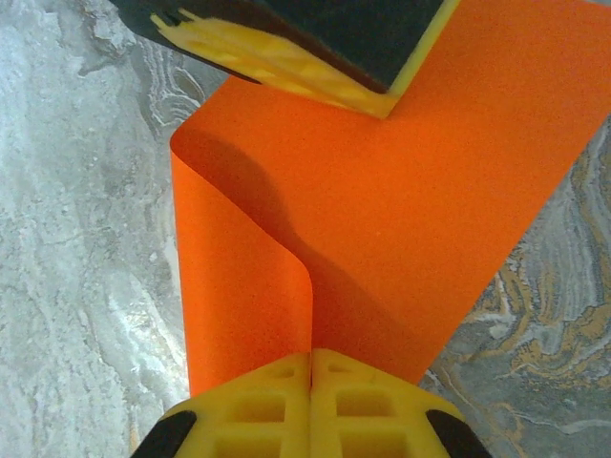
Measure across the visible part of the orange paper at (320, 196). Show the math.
True size ≈ 10.7 cm
Edges: (176, 204), (555, 185)
Apparent size = sqrt((555 - 176)^2 + (204 - 185)^2) = 379 px
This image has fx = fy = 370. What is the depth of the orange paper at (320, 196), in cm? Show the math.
Depth = focal length * true size / apparent size = 370 * 10.7 / 379 = 10.4 cm
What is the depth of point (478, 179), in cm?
9.9
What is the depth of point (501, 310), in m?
0.097
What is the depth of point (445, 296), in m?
0.098
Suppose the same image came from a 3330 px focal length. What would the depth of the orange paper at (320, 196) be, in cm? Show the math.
Depth = focal length * true size / apparent size = 3330 * 10.7 / 379 = 94.0 cm
